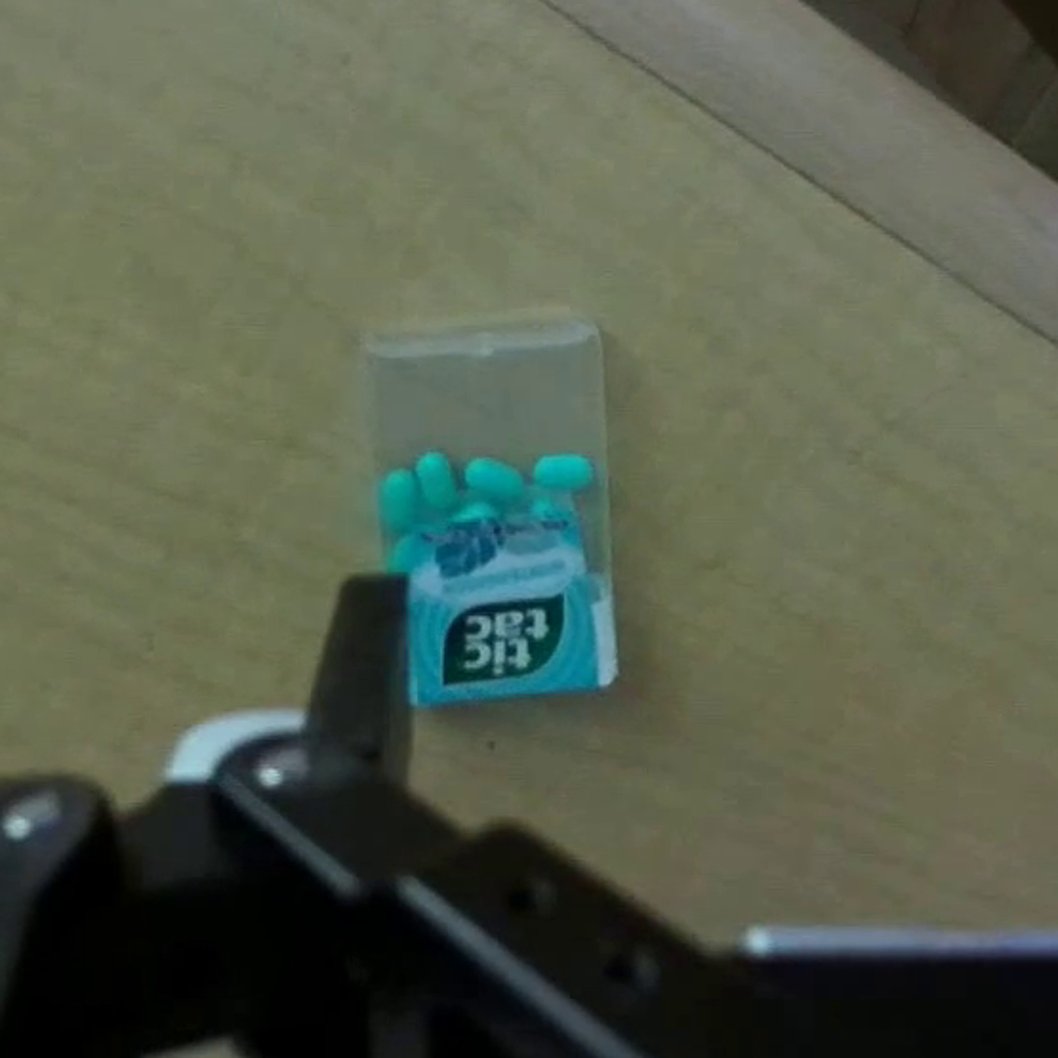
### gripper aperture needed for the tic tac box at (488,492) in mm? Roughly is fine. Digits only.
45

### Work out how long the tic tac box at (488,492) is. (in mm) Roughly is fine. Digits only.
72

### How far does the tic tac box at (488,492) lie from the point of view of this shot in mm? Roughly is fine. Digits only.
269

